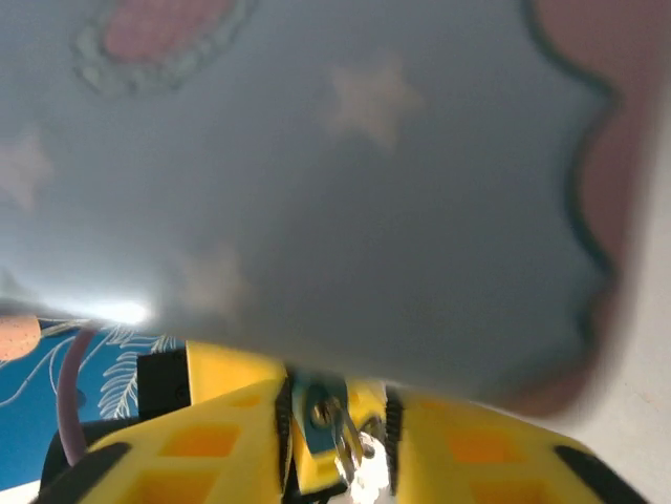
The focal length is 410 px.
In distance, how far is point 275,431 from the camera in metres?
0.075

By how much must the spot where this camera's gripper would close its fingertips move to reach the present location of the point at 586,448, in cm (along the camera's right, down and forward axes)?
(3.8, -0.4, -3.1)

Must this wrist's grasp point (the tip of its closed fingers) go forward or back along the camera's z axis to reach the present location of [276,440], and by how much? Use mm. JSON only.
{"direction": "back", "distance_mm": 17}

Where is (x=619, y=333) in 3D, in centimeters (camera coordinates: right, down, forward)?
(10.2, 2.9, 14.4)

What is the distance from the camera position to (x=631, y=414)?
14.7cm

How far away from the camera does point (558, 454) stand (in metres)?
0.061

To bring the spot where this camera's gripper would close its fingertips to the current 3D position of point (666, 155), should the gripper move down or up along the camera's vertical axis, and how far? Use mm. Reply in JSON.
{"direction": "up", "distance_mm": 61}

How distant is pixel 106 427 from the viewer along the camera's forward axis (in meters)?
0.217

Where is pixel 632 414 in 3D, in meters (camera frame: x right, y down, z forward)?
(0.108, 0.059, 0.146)

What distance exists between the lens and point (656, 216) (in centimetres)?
12.1

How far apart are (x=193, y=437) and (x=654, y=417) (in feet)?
0.495

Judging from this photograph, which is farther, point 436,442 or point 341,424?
point 341,424

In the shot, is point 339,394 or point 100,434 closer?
point 339,394

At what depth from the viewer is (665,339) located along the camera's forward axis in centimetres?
12.7

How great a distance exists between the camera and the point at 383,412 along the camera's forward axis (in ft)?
0.383

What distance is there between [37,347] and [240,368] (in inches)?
30.45

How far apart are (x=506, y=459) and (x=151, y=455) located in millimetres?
53

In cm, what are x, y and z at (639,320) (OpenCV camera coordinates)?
(10.2, 2.3, 13.5)

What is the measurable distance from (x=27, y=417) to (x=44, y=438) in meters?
0.046

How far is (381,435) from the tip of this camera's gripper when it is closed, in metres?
0.039

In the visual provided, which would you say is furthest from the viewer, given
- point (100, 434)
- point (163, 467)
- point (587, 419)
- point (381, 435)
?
point (100, 434)

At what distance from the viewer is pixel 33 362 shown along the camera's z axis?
2.268 ft

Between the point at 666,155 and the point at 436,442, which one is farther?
the point at 666,155

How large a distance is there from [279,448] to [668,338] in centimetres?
12.4

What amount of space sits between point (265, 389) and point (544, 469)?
2.01 inches

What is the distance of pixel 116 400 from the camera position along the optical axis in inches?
27.66

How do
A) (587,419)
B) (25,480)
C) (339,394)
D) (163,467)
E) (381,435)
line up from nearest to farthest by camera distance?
(163,467) → (339,394) → (381,435) → (587,419) → (25,480)
